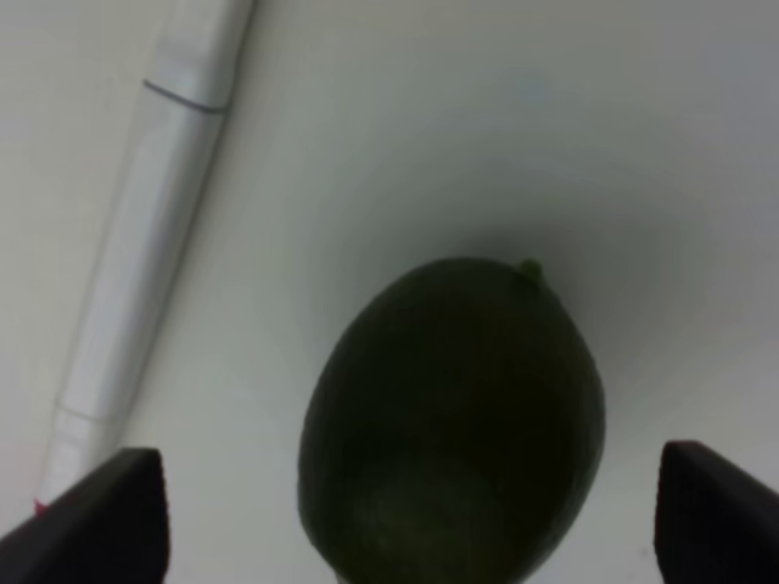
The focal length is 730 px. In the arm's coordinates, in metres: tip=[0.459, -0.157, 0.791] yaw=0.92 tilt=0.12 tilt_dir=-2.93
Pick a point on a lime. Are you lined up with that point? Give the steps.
Lime: pixel (452, 421)
Going straight down, the gripper lands at: (418, 456)
Error right in the picture ≈ 0.006 m
Error up in the picture ≈ 0.006 m
Picture right, in the arm's axes = (cos(yaw), sin(yaw)) = (cos(0.92), sin(0.92)) = (0.606, 0.796)
Picture up, in the arm's axes = (-sin(yaw), cos(yaw)) = (-0.796, 0.606)
Move = error right × picture right + error up × picture up = 0.006 × (0.606, 0.796) + 0.006 × (-0.796, 0.606) = (-0.001, 0.008) m
Target = tip + move = (0.459, -0.157) + (-0.001, 0.008) = (0.458, -0.149) m
Length of the move = √((-0.001)² + 0.008²) = 0.008 m
Lined up (within 0.02 m)? 0.008 < 0.02, so yes
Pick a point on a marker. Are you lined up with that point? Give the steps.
Marker: pixel (139, 262)
Going straight down, the gripper lands at: (418, 456)
Error right in the picture ≈ -0.075 m
Error up in the picture ≈ 0.017 m
Picture right, in the arm's axes = (cos(yaw), sin(yaw)) = (cos(0.92), sin(0.92)) = (0.606, 0.796)
Picture up, in the arm's axes = (-sin(yaw), cos(yaw)) = (-0.796, 0.606)
Move = error right × picture right + error up × picture up = -0.075 × (0.606, 0.796) + 0.017 × (-0.796, 0.606) = (-0.059, -0.049) m
Target = tip + move = (0.459, -0.157) + (-0.059, -0.049) = (0.400, -0.206) m
Length of the move = √((-0.059)² + (-0.049)²) = 0.077 m
Lined up (within 0.02 m)? 0.077 ≥ 0.02, so no
